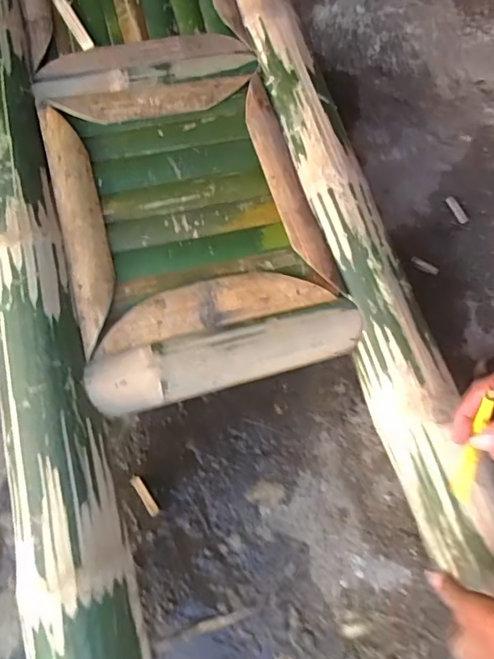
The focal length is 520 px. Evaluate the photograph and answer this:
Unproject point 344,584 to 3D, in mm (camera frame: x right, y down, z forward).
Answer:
(116, 301, 671)

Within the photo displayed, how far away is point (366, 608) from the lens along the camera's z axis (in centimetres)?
66.5

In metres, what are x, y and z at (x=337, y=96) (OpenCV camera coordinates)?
(0.152, -0.395, 0.843)

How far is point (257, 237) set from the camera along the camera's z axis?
657mm

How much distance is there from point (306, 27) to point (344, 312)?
0.565m

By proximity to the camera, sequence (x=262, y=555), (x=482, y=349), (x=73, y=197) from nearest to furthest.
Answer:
1. (x=73, y=197)
2. (x=262, y=555)
3. (x=482, y=349)

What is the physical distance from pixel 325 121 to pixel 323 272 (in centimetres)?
21.5

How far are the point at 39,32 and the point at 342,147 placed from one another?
0.463 meters

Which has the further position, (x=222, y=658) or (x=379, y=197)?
(x=379, y=197)

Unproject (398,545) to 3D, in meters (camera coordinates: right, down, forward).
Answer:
(0.184, 0.258, 0.680)

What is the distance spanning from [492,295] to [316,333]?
0.319 metres

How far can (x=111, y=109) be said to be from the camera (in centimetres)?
66.4

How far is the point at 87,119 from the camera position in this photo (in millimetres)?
660

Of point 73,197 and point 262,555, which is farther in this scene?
point 262,555

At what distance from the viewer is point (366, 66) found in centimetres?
86.6

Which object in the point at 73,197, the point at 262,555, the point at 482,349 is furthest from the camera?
the point at 482,349

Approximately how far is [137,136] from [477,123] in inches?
22.67

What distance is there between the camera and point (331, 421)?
721 millimetres

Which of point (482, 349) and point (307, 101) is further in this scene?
point (482, 349)

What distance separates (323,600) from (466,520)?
0.206m

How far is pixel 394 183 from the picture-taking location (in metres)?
0.816

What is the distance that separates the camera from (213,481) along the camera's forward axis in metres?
0.690

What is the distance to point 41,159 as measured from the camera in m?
0.628
